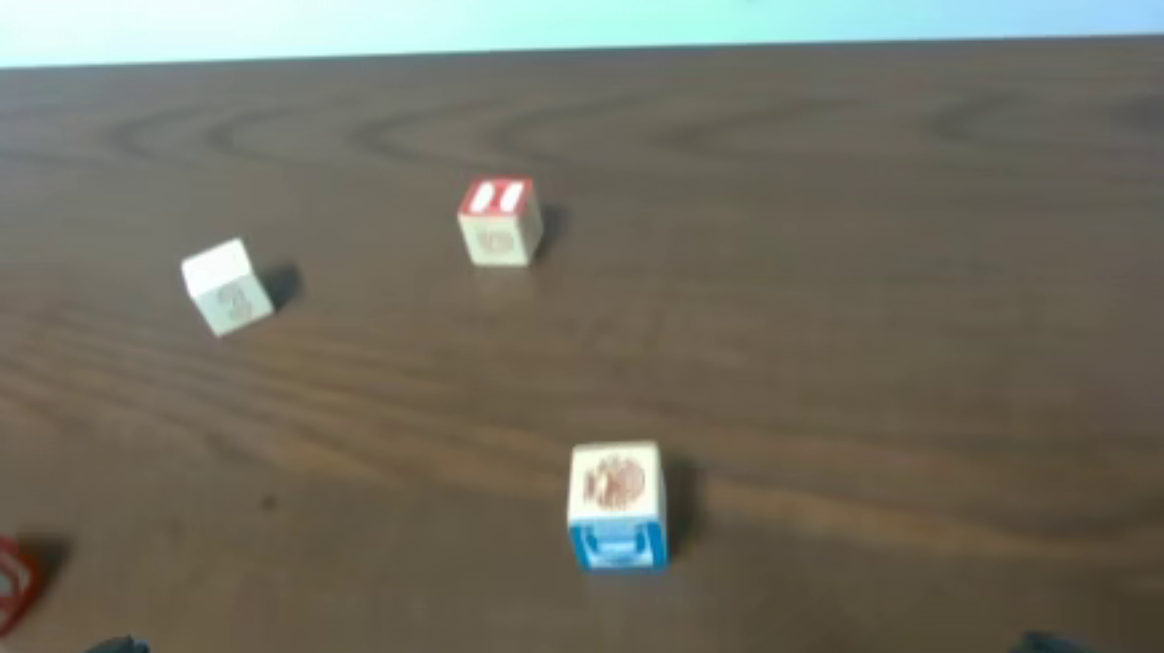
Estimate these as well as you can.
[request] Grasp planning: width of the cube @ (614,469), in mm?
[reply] It's about 31 millimetres across.
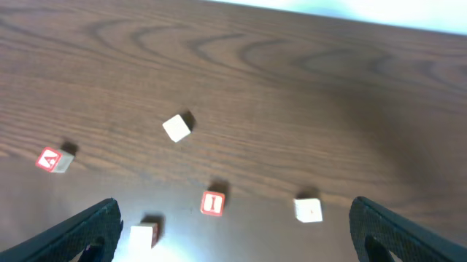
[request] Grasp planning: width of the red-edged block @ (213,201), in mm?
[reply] It's about 33 millimetres across.
